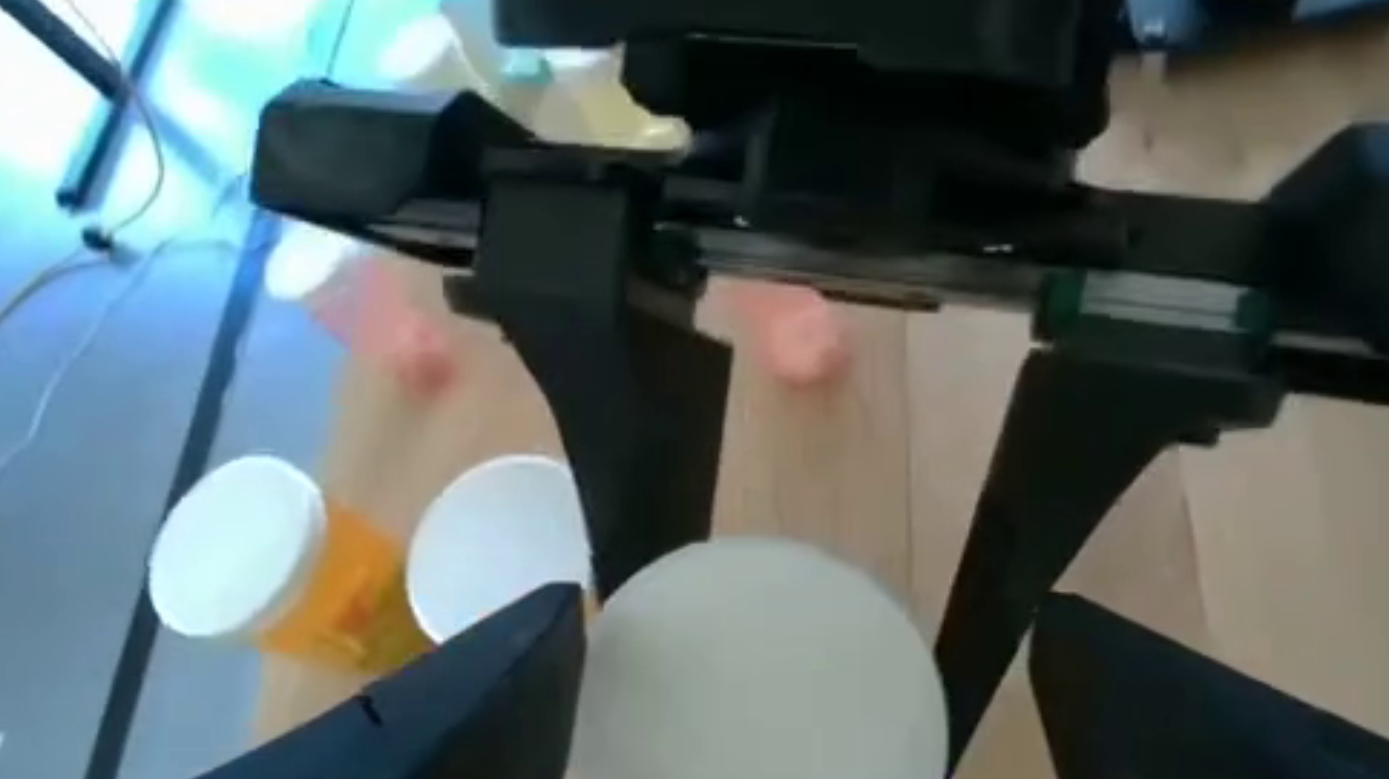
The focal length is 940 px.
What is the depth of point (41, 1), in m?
2.20
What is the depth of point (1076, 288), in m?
0.12
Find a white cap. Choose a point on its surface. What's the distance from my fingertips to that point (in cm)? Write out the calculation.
Where the fingertips would meet: pixel (812, 635), depth ≈ 11.0 cm
White cap: pixel (237, 550), depth ≈ 23.1 cm
Forward = object depth − fingertip depth = 23.1 − 11.0 = 12.1 cm
Right of the fingertips ≈ -13.2 cm
Down from the fingertips ≈ 0.0 cm
Distance = √(forward² + right² + down²) = √(12.1² + (-13.2)² + 0.0²) = 17.9 cm
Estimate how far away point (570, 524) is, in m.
0.20
